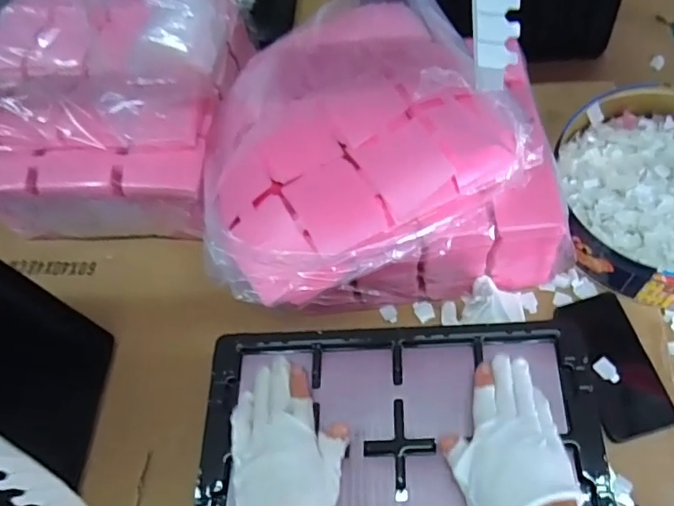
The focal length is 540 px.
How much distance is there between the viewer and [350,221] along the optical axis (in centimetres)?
53.6

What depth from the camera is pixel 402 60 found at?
23.42 inches

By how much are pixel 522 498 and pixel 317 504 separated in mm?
169

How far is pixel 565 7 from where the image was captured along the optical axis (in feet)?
2.425

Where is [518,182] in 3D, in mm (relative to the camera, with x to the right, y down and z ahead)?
(185, -71, 527)

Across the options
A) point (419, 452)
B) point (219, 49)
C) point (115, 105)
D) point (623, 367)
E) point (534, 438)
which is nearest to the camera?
point (534, 438)

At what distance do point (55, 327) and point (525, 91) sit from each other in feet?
1.972

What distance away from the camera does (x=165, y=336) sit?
71.9 centimetres

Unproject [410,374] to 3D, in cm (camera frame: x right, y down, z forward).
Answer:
(7.6, 12.1, 52.6)

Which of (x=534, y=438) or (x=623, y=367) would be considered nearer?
(x=534, y=438)

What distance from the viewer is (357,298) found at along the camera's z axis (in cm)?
67.3

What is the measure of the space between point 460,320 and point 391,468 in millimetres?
211

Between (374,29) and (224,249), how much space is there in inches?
12.45

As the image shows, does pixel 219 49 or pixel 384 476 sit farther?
pixel 219 49

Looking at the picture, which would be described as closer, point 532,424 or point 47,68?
point 532,424

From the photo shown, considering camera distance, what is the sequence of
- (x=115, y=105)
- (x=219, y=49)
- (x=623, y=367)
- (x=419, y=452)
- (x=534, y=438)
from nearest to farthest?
(x=534, y=438)
(x=419, y=452)
(x=623, y=367)
(x=115, y=105)
(x=219, y=49)

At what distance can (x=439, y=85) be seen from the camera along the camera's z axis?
0.518 m

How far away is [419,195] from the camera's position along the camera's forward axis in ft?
1.734

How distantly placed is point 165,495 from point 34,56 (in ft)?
1.892

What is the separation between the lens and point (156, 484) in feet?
2.046

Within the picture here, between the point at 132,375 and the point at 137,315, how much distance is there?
8.6 centimetres

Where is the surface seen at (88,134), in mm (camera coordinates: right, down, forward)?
(-284, -137, 669)

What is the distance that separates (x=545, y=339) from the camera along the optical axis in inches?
20.42
